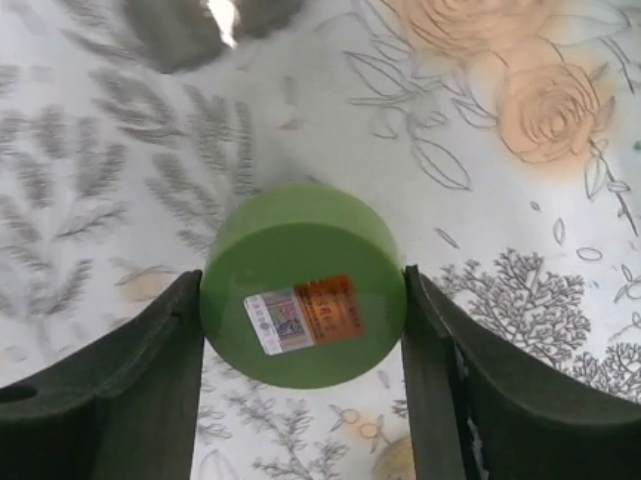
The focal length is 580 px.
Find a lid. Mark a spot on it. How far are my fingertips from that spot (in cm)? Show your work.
Where the fingertips would meet: pixel (307, 285), depth ~ 14.9 cm
Lid: pixel (304, 304), depth ~ 13.5 cm
Forward = object depth - fingertip depth = 13.5 - 14.9 = -1.4 cm
Right of the fingertips ~ -0.1 cm
Down from the fingertips ~ 0.3 cm
Total distance = sqrt(forward**2 + right**2 + down**2) = sqrt((-1.4)**2 + (-0.1)**2 + 0.3**2) = 1.4 cm
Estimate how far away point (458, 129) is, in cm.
15.5
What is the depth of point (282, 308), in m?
0.136
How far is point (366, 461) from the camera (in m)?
0.207
